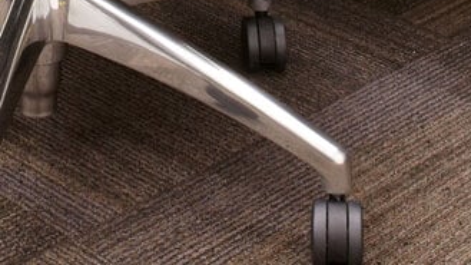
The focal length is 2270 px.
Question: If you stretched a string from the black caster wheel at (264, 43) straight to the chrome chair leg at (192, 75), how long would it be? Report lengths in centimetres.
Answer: 35.9 centimetres

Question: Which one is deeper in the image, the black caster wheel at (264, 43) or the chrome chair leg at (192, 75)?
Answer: the black caster wheel

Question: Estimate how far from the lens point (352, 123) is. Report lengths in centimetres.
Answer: 260.0 centimetres

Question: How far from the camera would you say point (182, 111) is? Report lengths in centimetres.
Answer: 262.9 centimetres

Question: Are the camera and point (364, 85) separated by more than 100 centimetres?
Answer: yes

